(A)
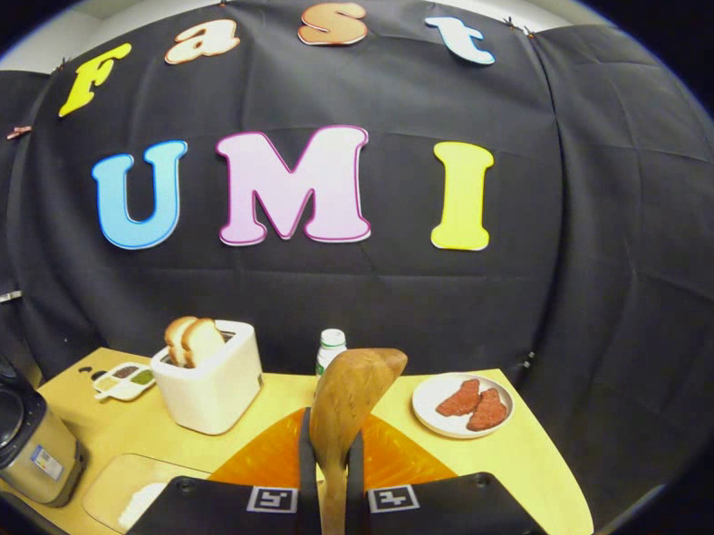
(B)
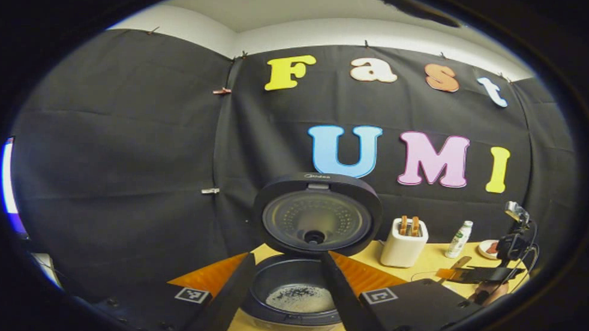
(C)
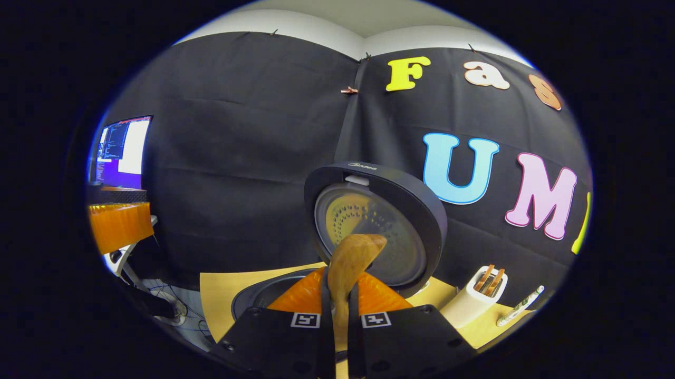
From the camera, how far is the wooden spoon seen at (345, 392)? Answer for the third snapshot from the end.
Somewhere near 3.8 inches.
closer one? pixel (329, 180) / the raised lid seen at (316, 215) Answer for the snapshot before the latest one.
Pixel (329, 180), it seems.
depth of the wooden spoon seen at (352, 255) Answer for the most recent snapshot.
Somewhere near 4.0 inches.
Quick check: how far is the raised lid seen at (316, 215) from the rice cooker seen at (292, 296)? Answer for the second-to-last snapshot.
~9.6 inches
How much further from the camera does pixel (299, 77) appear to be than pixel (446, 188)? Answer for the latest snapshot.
5.1 inches, approximately.
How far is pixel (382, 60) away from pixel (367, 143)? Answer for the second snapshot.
approx 20.6 inches
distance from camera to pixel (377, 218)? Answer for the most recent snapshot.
It's 7.3 inches away.
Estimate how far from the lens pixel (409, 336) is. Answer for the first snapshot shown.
Its depth is about 28.9 inches.
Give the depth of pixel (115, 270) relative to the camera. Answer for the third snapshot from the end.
I'd say 24.1 inches.
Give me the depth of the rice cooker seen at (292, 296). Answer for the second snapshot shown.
That's 14.1 inches.
